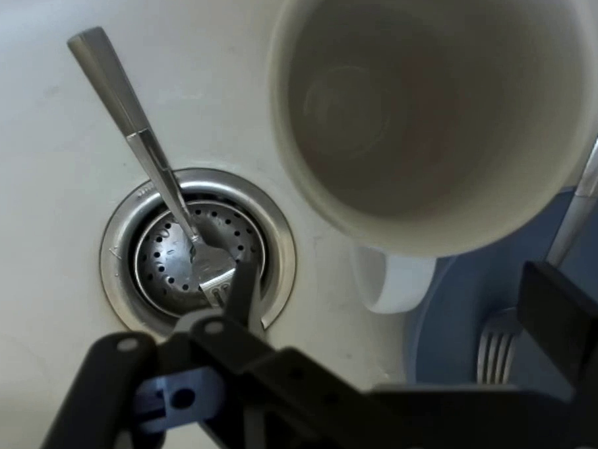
lens-to-drain strainer at pixel (171, 261) distance: 28.5 cm
the spot at (422, 235) distance to camera: 15.4 cm
lens-to-fork at pixel (158, 165) distance: 26.9 cm
the spot at (399, 434) distance from viewpoint: 7.4 cm
estimated depth of the spot at (147, 121): 26.4 cm
the spot at (444, 325) camera depth: 28.6 cm
